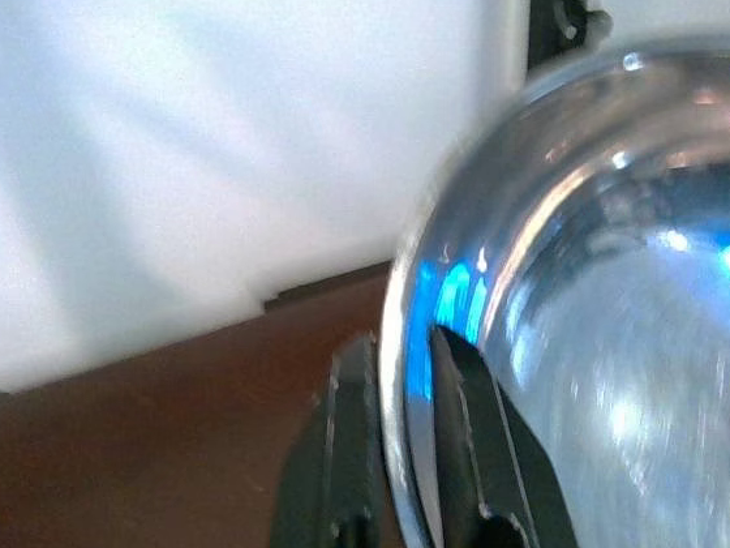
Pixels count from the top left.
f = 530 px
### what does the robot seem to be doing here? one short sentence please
it seems to be gripping a shiny metal bowl by its rim.

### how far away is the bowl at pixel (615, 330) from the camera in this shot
The bowl at pixel (615, 330) sits about 0.135 m away.

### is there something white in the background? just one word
yes

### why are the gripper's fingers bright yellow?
they're not yellow, they're black

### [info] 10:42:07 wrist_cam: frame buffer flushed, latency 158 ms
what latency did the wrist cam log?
158 ms

